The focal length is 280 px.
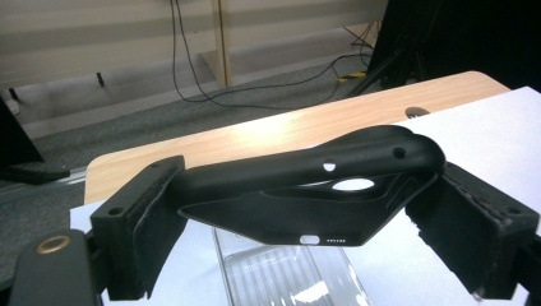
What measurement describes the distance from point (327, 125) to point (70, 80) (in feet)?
5.839

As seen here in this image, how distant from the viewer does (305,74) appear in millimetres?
1808

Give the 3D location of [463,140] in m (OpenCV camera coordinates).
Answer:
(0.303, -0.019, 0.431)

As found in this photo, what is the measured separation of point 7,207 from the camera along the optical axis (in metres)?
1.116

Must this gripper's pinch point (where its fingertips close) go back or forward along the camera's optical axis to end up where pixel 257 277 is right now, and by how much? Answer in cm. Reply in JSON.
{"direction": "forward", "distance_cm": 17.0}

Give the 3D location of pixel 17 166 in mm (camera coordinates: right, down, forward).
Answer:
(-1052, 56, 1139)

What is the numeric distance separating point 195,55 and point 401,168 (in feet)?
6.329

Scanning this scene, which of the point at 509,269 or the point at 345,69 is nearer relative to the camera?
the point at 509,269

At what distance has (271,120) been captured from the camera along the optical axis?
1.561ft

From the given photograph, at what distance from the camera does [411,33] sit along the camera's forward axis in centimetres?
138.0

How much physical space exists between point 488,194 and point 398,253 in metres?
0.272

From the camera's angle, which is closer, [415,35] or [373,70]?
[415,35]

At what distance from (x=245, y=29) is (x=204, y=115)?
0.496m

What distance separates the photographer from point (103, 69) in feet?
4.181

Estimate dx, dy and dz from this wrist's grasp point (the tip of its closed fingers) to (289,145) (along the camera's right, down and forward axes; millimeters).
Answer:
(19, -18, 326)

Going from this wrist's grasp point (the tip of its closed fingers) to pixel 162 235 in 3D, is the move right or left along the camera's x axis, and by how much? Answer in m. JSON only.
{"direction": "left", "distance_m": 0.041}

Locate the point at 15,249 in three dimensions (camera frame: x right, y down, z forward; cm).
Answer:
(-93.8, 35.5, 101.3)

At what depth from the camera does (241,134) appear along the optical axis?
0.450 meters

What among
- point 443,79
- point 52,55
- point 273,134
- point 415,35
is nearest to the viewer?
point 273,134

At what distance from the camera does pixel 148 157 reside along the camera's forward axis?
0.412 metres

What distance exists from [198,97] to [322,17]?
2.751ft

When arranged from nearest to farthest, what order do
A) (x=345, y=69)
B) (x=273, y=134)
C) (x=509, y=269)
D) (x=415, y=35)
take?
(x=509, y=269)
(x=273, y=134)
(x=415, y=35)
(x=345, y=69)

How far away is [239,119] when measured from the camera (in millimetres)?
1502

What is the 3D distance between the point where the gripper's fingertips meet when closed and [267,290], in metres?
0.208

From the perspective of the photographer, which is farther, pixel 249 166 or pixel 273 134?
pixel 273 134

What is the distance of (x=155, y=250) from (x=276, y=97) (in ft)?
5.277

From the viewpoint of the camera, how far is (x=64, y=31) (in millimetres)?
1114
